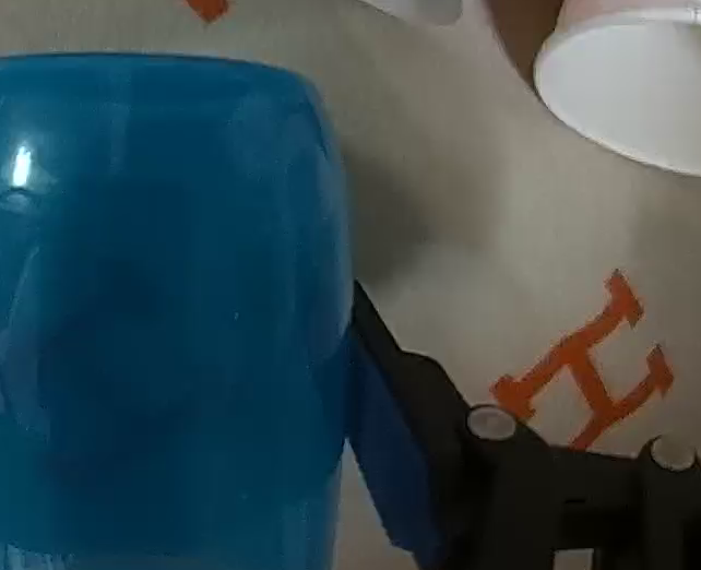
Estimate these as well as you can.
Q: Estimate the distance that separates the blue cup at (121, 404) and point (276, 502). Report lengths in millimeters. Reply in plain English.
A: That's roughly 30 mm.
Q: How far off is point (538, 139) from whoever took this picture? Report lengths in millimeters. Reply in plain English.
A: Roughly 164 mm.
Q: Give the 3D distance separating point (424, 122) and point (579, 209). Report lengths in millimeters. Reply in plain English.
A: Approximately 51 mm.
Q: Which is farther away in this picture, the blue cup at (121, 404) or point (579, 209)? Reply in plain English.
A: The more distant is point (579, 209).
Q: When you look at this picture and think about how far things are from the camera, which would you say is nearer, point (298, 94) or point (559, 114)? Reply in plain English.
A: Point (298, 94) is in front.
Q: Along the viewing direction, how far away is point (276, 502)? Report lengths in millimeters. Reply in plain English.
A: Looks like 97 mm.
